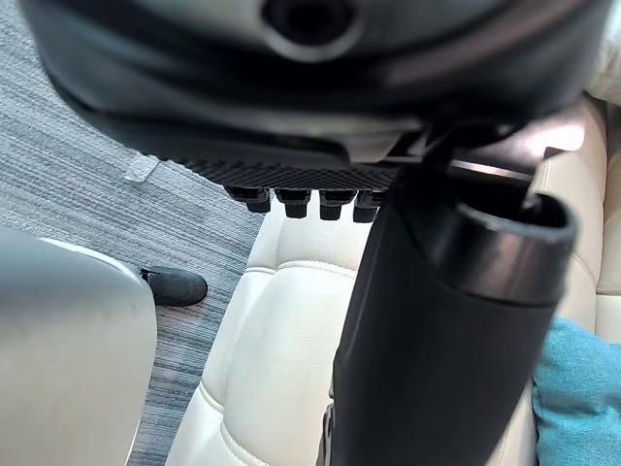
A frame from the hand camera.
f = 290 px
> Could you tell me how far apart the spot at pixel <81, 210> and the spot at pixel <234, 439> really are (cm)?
45.7 cm
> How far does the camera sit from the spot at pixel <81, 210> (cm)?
48.7 cm
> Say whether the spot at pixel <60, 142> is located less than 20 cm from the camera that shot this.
Nope
